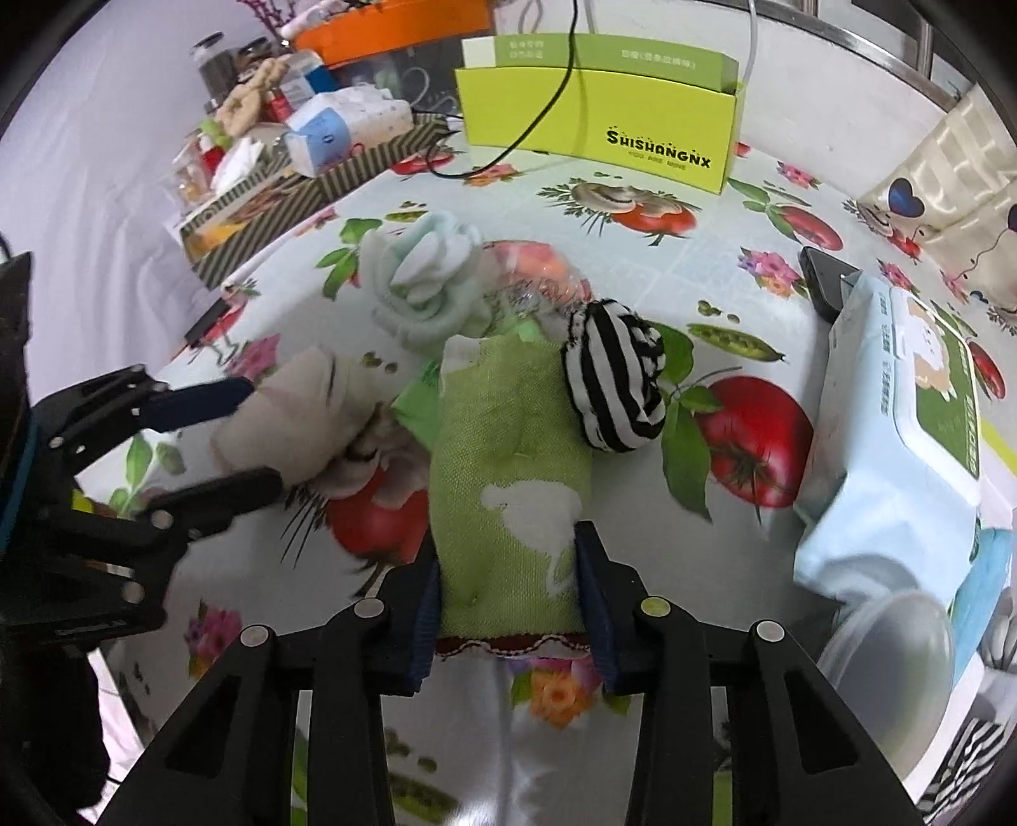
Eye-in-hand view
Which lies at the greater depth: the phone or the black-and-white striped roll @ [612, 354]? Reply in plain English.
Ranking the phone and the black-and-white striped roll @ [612, 354] by depth, the farther comes out as the phone.
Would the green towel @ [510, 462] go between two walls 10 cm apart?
yes
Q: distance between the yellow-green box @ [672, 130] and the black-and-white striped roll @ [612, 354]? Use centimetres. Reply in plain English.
Going straight from the yellow-green box @ [672, 130] to the black-and-white striped roll @ [612, 354] covers 26.5 cm.
